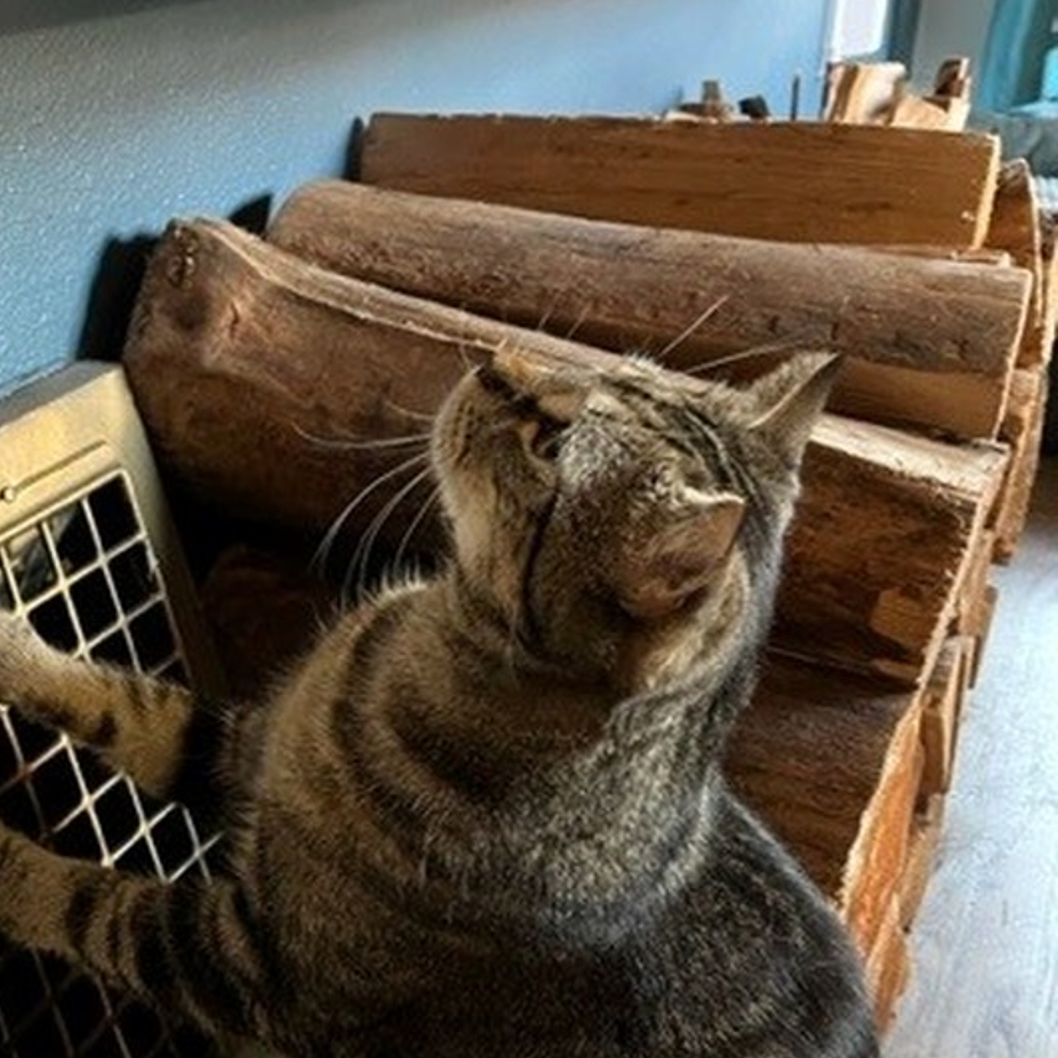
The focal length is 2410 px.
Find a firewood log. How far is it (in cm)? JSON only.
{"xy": [374, 382], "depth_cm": 97.1}
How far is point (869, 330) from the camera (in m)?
0.98
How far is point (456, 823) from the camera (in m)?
0.83
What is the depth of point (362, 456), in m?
0.97
